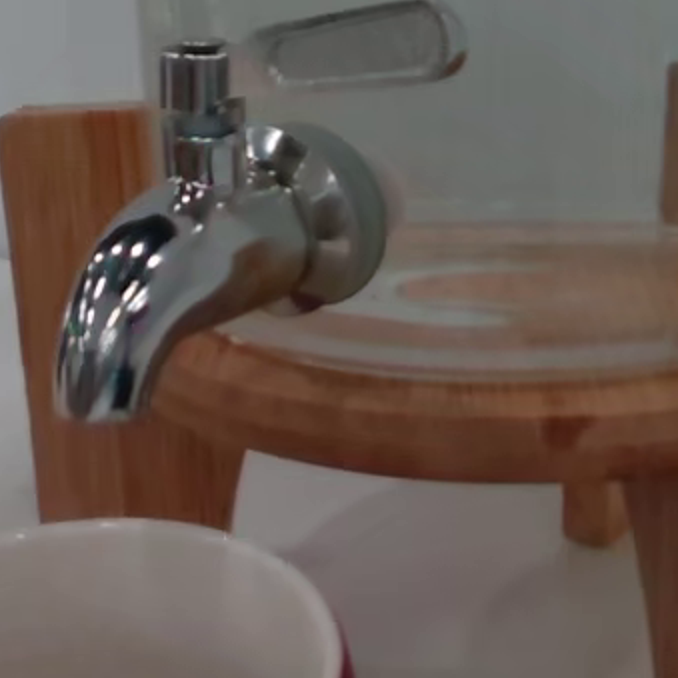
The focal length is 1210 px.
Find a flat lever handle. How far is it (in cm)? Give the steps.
Pixel: (359, 43)
Edge pixels: (351, 9), (362, 86)
Apparent span = √((362 − 351)² + (86 − 9)²) = 78 px
Physical span ≈ 1.0 cm
Depth = focal length × physical span ÷ apparent span = 1210 × 1.0 ÷ 78 = 15.5 cm
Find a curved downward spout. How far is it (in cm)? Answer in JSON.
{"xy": [129, 319], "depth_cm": 17.7}
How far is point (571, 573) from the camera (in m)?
0.335
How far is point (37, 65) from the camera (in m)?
0.603
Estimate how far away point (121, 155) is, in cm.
26.6
